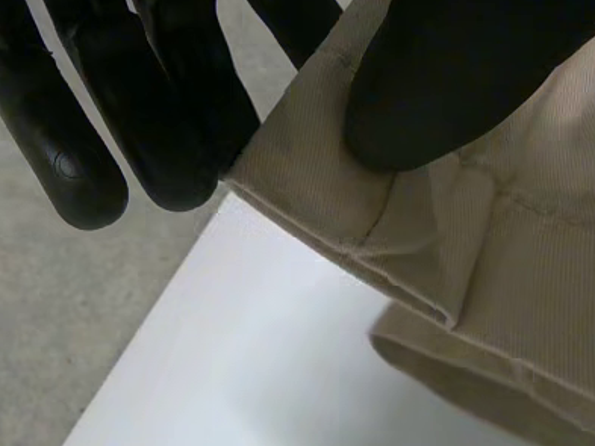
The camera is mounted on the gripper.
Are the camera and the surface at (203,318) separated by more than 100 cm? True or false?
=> False.
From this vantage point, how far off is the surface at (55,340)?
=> 46.4 cm, roughly.
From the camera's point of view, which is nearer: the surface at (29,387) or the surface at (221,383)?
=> That would be the surface at (221,383).
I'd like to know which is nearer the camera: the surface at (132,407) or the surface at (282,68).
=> The surface at (132,407) is nearer.
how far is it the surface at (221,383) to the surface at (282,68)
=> Just about 32.4 cm.
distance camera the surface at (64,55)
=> About 47.4 cm from the camera.
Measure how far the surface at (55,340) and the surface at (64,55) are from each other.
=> My estimate is 23.5 cm.
